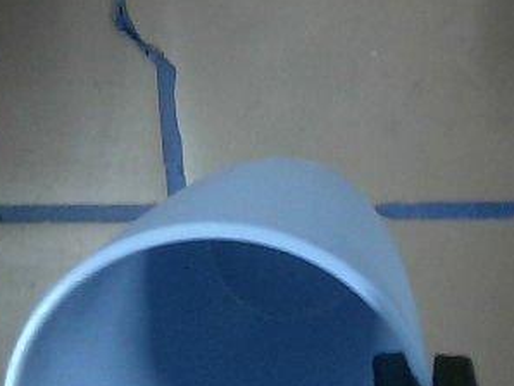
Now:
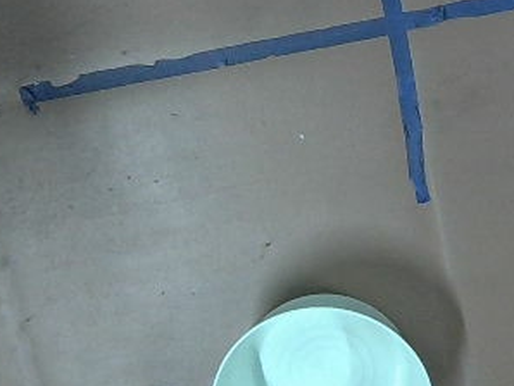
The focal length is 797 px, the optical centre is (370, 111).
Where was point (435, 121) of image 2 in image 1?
hidden
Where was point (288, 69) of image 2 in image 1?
[63, 239]
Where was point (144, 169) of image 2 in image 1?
out of view
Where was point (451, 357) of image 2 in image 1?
out of view
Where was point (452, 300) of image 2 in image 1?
out of view
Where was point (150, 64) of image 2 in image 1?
out of view
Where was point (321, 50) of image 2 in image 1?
[99, 226]
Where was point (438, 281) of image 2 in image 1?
out of view
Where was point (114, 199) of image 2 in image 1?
out of view
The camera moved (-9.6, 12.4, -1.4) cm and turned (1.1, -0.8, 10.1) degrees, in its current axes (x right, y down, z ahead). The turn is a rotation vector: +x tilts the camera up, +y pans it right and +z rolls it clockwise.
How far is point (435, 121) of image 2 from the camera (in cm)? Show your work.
Same point in image 1: hidden, so can't triangulate
Depth ≈ 43.7 cm
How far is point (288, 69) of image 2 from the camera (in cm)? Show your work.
Same point in image 1: (63, 239)
Lens distortion: small
Without the rotation = (63, 239) rotated by (-1.1, 0.8, -10.1) degrees = (103, 305)
Parallax in y = 305 - 69 = 236 px
Pixels from centre = 305 - 111 = 194 px
Depth = (focal length × move down - pixels from centre × move ahead) / parallax = (797 × 12.4 - 194 × (-1.4)) / 236 = (9882.8 - (-271.6)) / 236 = 10154.4 / 236 = 43.0 cm
